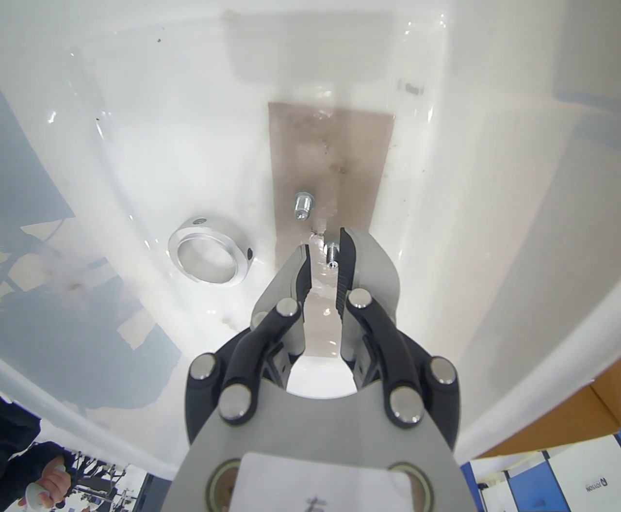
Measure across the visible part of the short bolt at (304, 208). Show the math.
Physical size ≈ 1.7 cm
Edges: (304, 191), (304, 220)
Size in pixels = 220 − 191 = 29 px
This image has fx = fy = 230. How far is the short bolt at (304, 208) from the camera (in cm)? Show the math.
Distance = focal length × physical size ÷ size in pixels = 230 × 1.7 ÷ 29 = 13.5 cm
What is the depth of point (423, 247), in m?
0.16
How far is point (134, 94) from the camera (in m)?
0.10
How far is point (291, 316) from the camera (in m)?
0.08
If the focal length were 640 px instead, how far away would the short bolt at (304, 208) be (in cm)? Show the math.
Distance = focal length × physical size ÷ size in pixels = 640 × 1.7 ÷ 29 = 37.5 cm
